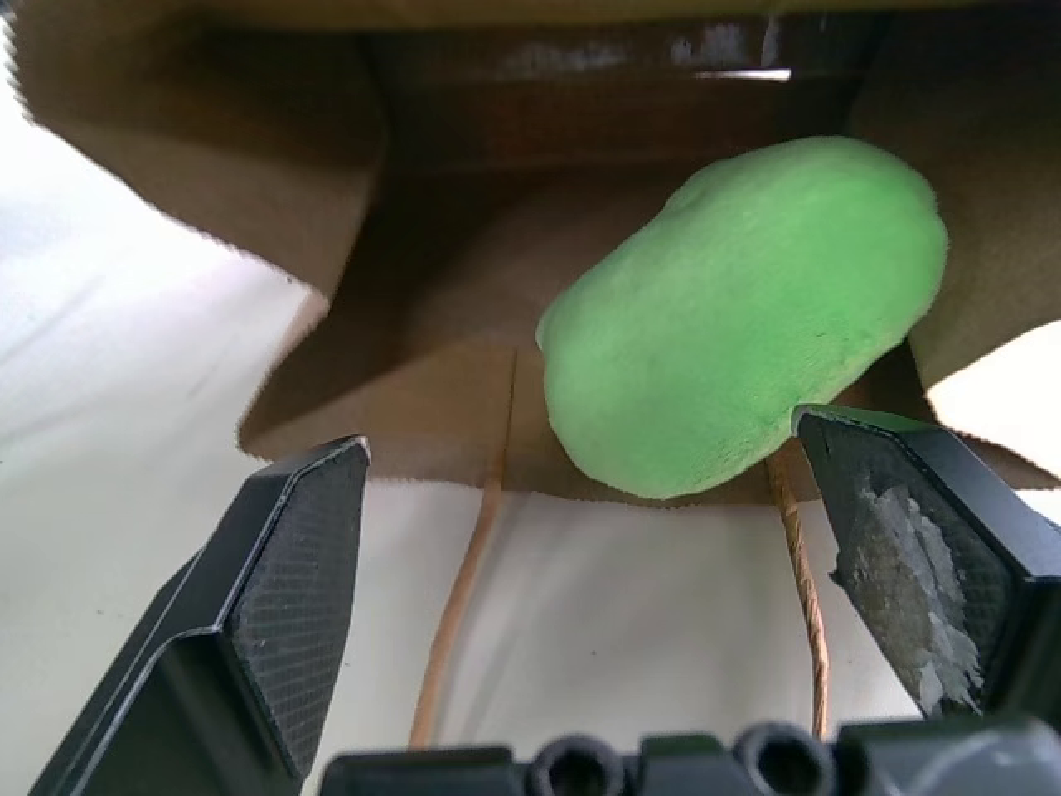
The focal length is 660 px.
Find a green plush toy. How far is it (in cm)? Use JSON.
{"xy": [789, 264], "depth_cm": 11.0}
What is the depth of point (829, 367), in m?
0.110
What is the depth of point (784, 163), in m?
0.118
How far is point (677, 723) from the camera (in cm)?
12.8
